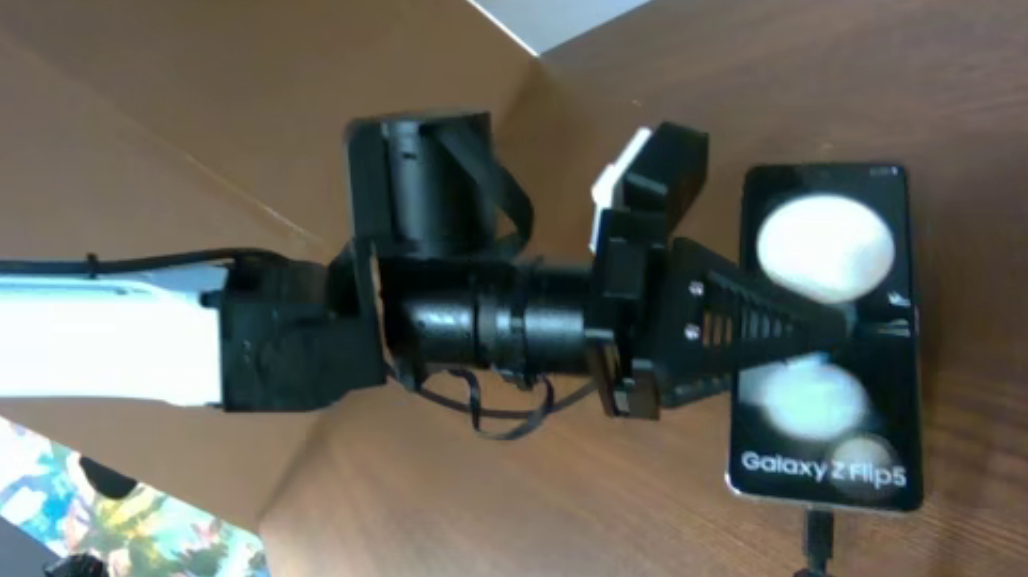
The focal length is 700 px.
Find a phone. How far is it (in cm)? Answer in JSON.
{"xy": [823, 407], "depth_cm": 28.5}
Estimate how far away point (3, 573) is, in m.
0.348
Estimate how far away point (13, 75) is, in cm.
81.8
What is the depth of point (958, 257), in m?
0.313
